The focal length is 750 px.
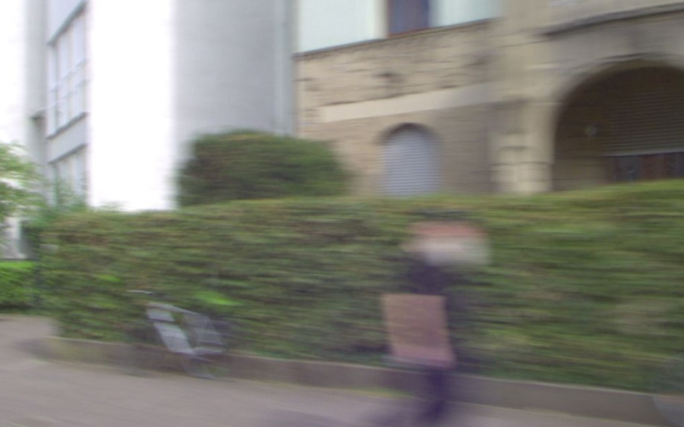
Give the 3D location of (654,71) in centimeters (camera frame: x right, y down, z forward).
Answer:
(464, -203, 1138)

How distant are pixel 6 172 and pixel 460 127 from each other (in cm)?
1356

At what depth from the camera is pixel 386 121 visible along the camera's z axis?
14.4 meters

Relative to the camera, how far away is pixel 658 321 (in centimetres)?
614

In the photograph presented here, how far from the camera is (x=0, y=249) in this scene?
68.5 feet

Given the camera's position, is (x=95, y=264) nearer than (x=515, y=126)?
Yes

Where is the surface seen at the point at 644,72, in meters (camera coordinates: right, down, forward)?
(4.52, -2.03, 11.48)

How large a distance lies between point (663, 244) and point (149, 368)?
5.54 metres

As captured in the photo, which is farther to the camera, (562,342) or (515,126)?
(515,126)

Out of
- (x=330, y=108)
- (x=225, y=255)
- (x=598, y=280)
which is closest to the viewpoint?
(x=598, y=280)

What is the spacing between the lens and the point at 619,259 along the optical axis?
6.36 m

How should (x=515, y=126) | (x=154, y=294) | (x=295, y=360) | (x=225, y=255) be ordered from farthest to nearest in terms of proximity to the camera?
(x=515, y=126) → (x=154, y=294) → (x=225, y=255) → (x=295, y=360)

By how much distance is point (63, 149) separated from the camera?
22116 millimetres

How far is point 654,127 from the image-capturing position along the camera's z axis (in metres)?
11.6

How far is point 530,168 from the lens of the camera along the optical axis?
10.8 m

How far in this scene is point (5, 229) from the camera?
20928 millimetres

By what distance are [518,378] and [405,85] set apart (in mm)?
8348

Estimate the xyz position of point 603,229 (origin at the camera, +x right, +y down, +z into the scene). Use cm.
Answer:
(227, 14, 658)

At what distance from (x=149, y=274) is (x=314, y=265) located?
2.65 meters

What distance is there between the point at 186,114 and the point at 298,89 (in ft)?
19.6

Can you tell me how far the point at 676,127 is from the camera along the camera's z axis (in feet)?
37.5

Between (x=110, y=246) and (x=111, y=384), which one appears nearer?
(x=111, y=384)

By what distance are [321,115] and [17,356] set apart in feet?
24.1
